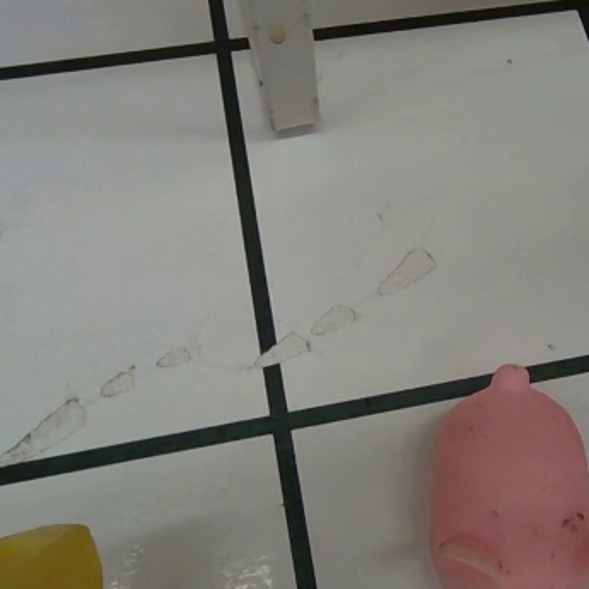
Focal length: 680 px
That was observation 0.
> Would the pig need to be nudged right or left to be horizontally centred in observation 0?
left
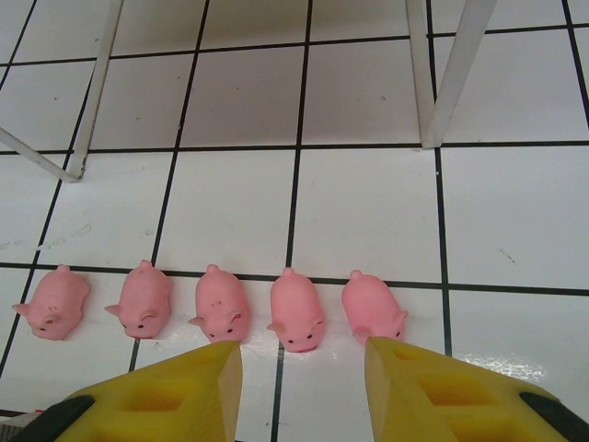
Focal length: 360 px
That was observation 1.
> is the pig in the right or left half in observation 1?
left
